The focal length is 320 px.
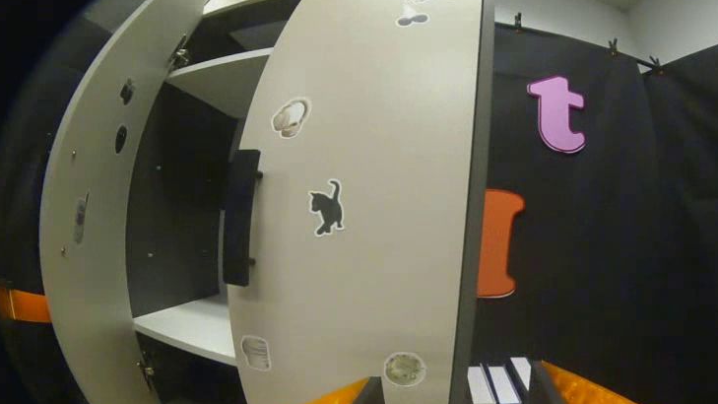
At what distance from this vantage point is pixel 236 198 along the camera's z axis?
26.6 centimetres

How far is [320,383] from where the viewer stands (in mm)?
270

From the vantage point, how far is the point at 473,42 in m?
0.29

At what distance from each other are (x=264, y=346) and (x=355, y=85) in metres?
0.31

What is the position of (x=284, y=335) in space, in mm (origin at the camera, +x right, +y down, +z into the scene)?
(-83, 144, 283)

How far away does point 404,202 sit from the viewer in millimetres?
277

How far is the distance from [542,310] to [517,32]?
3.254 feet

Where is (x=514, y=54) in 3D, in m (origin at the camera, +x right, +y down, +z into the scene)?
(0.432, -0.541, 0.789)

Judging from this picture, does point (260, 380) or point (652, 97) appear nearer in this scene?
point (260, 380)

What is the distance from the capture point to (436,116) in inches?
11.20

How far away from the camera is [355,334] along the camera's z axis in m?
0.27

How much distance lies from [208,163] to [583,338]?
97.0cm

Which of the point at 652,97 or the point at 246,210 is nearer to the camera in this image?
the point at 246,210

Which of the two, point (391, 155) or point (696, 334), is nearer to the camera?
point (391, 155)

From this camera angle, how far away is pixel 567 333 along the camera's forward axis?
1.925ft

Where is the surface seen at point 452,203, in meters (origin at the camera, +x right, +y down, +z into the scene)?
(0.083, 0.001, 0.269)

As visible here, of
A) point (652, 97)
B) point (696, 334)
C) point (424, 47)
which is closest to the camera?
point (424, 47)

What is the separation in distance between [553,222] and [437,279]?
0.57 meters

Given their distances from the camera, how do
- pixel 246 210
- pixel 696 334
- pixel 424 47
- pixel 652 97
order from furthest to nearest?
pixel 652 97 → pixel 696 334 → pixel 424 47 → pixel 246 210

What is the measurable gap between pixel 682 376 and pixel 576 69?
1.08 meters

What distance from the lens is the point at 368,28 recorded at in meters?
0.32

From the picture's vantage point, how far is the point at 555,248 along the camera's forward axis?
64.4cm

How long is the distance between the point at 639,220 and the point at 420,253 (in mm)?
757
